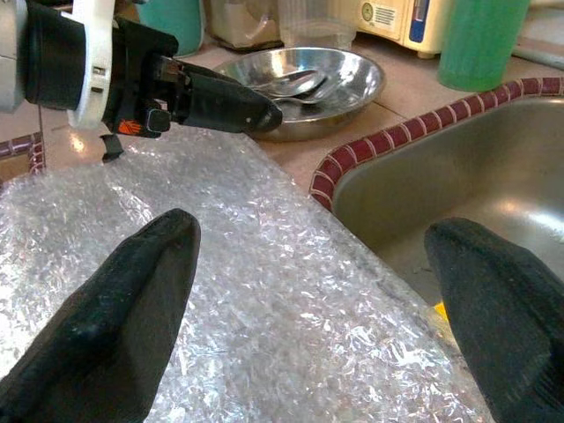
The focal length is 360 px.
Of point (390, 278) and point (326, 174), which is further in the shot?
point (326, 174)

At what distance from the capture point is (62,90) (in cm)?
17.0

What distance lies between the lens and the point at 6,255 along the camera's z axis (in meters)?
0.197

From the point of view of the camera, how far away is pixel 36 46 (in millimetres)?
158

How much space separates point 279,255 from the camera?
0.563 ft

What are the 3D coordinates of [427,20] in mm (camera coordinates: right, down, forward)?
(144, -185, 347)

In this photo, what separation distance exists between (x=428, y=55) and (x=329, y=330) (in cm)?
34.5

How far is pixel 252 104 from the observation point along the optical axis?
22.2 cm

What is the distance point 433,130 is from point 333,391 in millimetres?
253

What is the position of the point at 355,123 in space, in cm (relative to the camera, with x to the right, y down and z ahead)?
(6.2, -7.1, 29.9)

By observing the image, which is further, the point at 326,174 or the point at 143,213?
the point at 326,174

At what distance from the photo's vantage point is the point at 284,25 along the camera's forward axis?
42.8 cm

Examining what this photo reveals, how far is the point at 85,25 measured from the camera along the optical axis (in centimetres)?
16.8

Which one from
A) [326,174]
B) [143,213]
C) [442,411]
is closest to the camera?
[442,411]

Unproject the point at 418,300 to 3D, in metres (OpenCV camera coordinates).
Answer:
(0.058, 0.040, 0.151)

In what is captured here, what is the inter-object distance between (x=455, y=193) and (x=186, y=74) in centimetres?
30.0

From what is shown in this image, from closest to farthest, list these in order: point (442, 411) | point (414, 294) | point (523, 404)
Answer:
1. point (523, 404)
2. point (442, 411)
3. point (414, 294)

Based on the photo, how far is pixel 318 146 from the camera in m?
0.278

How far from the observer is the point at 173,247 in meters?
0.079

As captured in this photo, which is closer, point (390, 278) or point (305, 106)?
point (390, 278)

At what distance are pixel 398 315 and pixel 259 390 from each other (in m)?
0.062

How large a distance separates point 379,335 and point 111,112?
0.170 meters

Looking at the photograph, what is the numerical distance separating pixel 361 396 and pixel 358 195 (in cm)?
18.6
